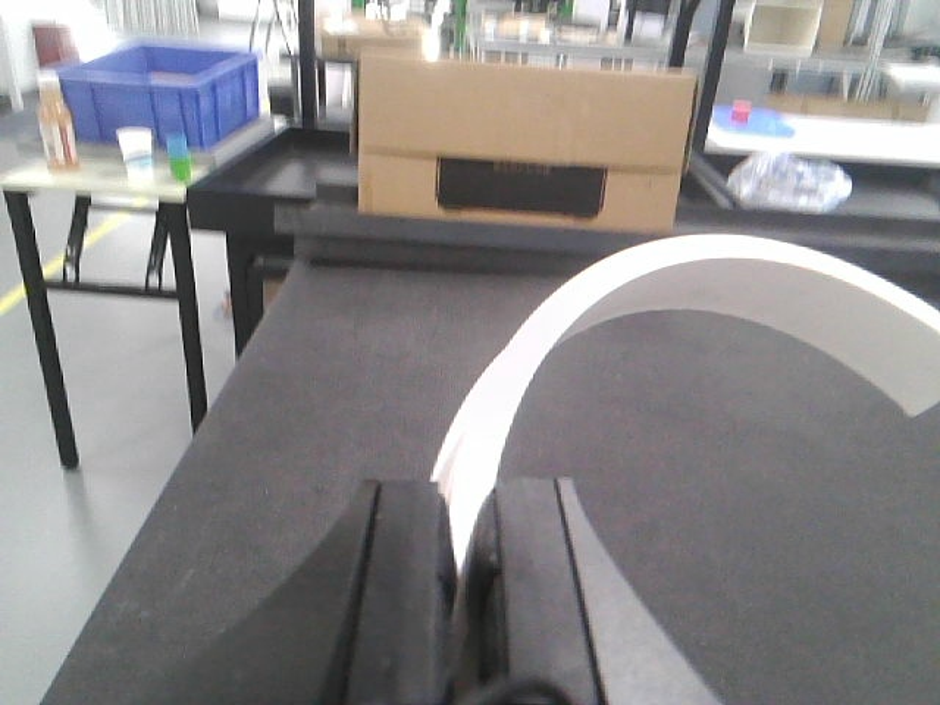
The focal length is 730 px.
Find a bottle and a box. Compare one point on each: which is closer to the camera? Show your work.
Bottle: pixel (56, 131), depth ≈ 153.4 cm
Box: pixel (464, 140), depth ≈ 103.1 cm
Depths: 103.1 < 153.4
Closer: box
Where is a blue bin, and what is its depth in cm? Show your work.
Position in the image: (197, 91)
Edges: (64, 92), (258, 99)
Size in the image = √((258 - 64)² + (99 - 92)²) = 194 px
Real size ≈ 44.7 cm
Distance from the camera = focal length × real size / size in the image = 730 × 44.7 / 194 = 168.2 cm
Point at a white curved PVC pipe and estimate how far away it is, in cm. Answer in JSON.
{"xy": [820, 300], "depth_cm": 17.9}
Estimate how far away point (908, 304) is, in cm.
17.1
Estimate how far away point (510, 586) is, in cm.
7.9
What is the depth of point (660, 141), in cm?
102.5
